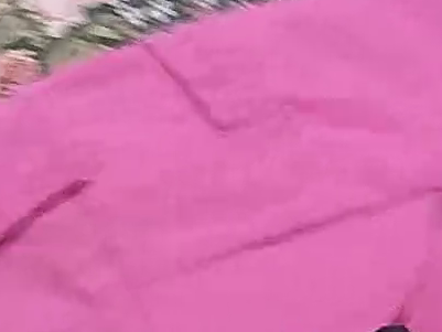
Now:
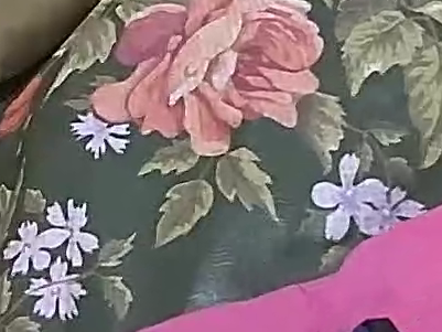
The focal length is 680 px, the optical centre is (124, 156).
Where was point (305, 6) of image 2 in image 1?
[32, 53]
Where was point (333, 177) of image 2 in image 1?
hidden
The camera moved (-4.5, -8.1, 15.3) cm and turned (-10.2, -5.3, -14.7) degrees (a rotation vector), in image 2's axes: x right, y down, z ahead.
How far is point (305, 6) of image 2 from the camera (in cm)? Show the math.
Same point in image 1: (32, 53)
Lens distortion: too large to triangulate
Depth by eye ≈ 18.3 cm
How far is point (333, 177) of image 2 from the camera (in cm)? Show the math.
Same point in image 1: hidden, so can't triangulate
Depth by eye ≈ 14.8 cm
